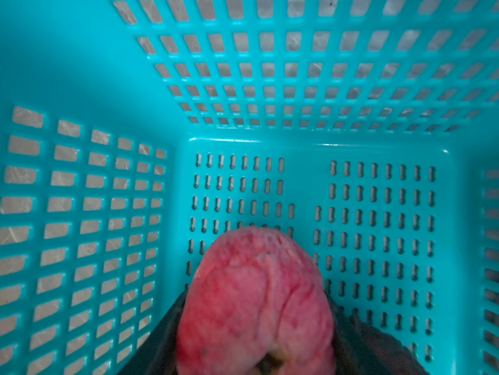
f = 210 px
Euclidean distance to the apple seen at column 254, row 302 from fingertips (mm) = 33
